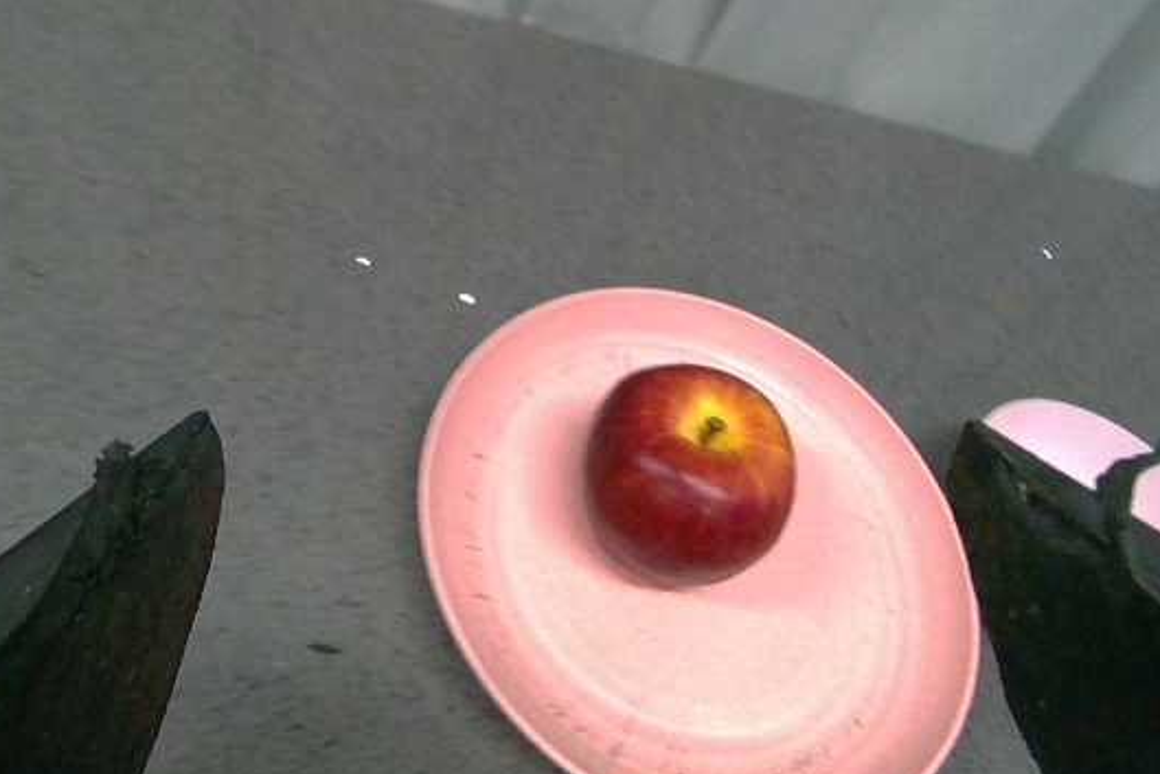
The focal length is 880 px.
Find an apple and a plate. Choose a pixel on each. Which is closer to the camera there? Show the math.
Apple: at (687, 468), depth ≈ 29.8 cm
Plate: at (814, 676), depth ≈ 33.3 cm
Compare the depths: 29.8 < 33.3
Closer to the camera: apple
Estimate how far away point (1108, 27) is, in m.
0.57
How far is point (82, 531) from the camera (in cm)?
7.7
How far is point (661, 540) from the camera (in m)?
0.30
